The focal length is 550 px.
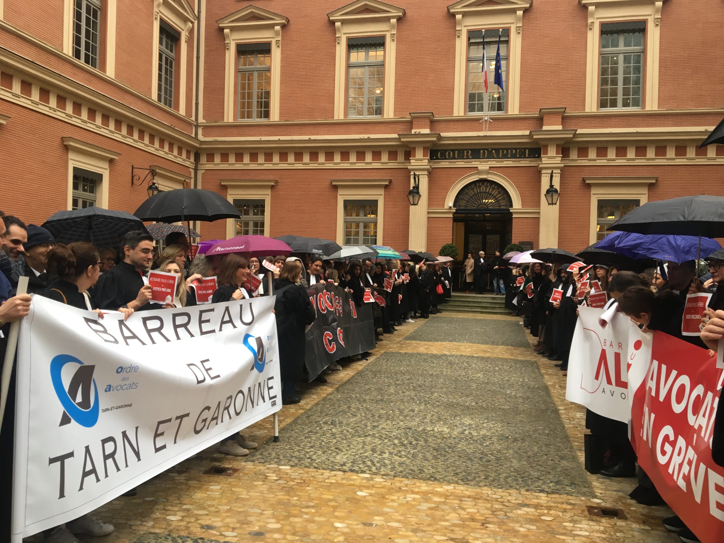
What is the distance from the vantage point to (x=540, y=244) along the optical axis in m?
19.8

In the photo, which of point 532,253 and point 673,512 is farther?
point 532,253

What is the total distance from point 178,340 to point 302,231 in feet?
59.7

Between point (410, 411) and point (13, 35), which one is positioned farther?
point (13, 35)

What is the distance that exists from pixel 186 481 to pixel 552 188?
17.5 meters

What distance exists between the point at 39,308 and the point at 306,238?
31.0 feet

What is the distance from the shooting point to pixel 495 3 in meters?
20.5

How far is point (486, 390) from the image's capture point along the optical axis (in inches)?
302

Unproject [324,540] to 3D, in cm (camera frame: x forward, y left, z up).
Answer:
(343, 23, -167)

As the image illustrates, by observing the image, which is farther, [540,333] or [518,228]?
[518,228]

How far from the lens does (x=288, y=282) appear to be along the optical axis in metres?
6.96

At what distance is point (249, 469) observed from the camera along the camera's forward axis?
4.57 m

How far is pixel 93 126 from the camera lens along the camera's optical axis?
52.1 ft

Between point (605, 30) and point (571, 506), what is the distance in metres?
20.6

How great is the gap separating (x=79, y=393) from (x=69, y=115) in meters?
14.4

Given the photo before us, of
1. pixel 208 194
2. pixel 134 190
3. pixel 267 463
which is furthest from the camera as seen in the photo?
pixel 134 190

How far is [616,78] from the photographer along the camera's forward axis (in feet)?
66.4

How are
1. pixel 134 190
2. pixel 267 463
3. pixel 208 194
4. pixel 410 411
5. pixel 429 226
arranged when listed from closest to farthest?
pixel 267 463 → pixel 410 411 → pixel 208 194 → pixel 134 190 → pixel 429 226

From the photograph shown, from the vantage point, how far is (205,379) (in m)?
4.16

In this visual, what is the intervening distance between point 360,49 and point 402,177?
5485 millimetres

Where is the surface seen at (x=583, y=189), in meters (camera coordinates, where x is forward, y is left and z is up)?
(20.03, -8.03, 2.99)

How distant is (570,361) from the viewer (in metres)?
5.21

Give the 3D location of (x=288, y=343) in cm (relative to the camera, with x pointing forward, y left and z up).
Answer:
(683, 91, -89)
